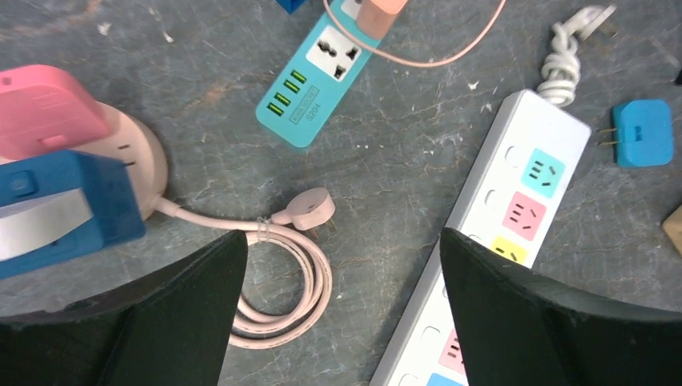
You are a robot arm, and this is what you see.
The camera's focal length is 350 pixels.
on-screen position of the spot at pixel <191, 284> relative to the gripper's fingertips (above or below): below
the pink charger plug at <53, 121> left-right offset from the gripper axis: left: 18 centimetres
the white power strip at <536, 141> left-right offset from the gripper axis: right: 17 centimetres
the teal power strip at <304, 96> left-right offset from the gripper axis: left: 3 centimetres
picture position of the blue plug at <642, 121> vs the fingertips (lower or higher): higher
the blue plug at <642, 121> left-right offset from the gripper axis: right: 29 centimetres
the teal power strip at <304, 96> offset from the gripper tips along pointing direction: 15 centimetres
